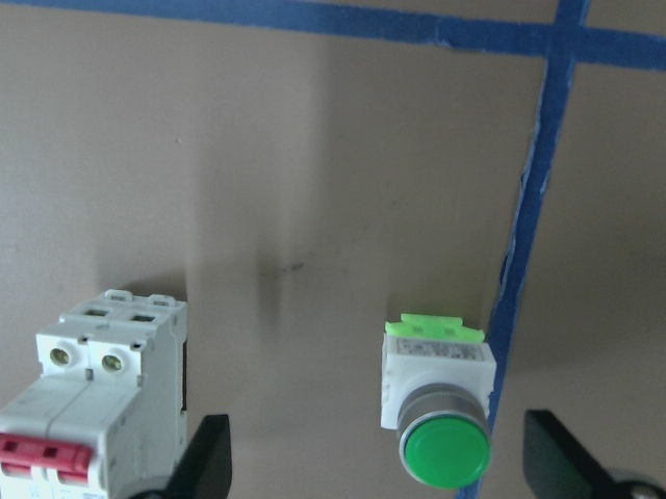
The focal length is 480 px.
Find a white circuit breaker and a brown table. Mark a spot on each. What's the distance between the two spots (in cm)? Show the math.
White circuit breaker: pixel (87, 394), depth ~ 15.3 cm
Brown table: pixel (312, 157), depth ~ 17.5 cm
Offset in the image plane ~ 10.6 cm
Depth offset = 17.5 - 15.3 = 2.2 cm
Distance = sqrt(offset in the image plane**2 + depth offset**2) = sqrt(10.6**2 + 2.2**2) = 10.8 cm
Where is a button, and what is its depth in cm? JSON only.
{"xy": [435, 400], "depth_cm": 14.4}
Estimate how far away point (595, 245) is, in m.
0.178
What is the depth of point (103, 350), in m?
0.157
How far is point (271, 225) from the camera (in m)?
0.184
